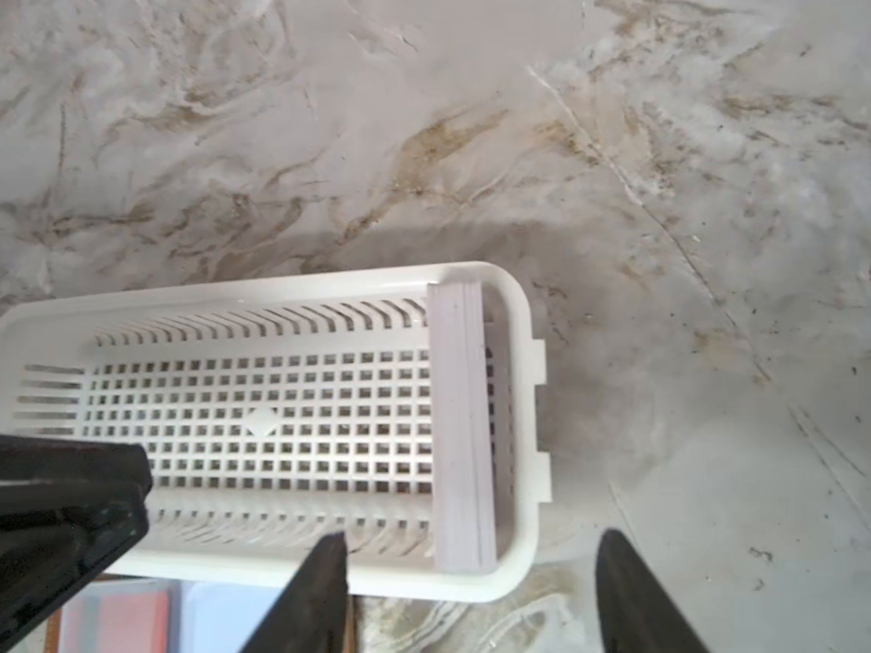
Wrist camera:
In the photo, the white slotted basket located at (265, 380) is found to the left of the gripper.
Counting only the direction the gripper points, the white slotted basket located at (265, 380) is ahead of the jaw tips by 14 centimeters.
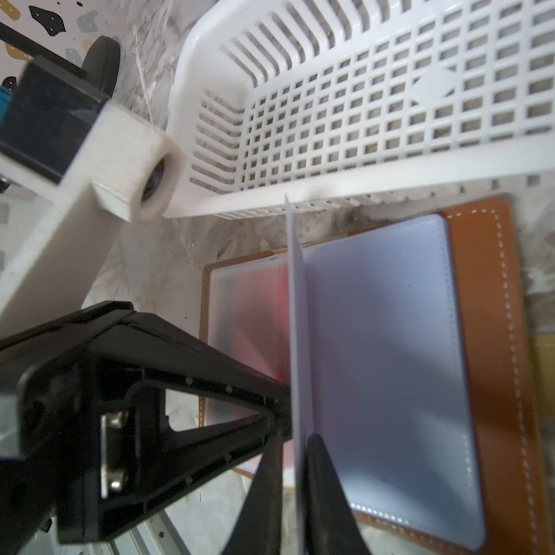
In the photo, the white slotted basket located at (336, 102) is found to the right of the gripper.
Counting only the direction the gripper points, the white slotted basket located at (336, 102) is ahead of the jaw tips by 11 centimeters.
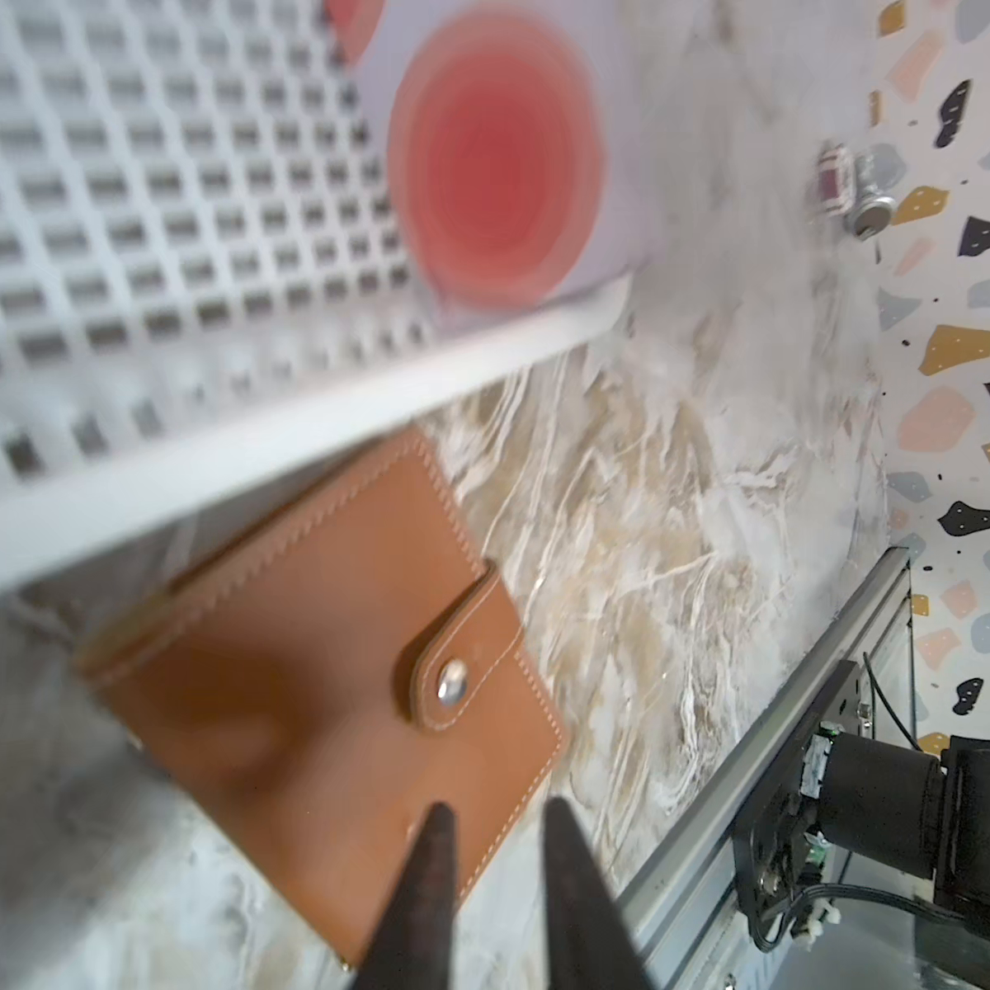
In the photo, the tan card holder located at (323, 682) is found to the left of the gripper.
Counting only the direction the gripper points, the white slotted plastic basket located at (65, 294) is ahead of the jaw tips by 4 centimeters.
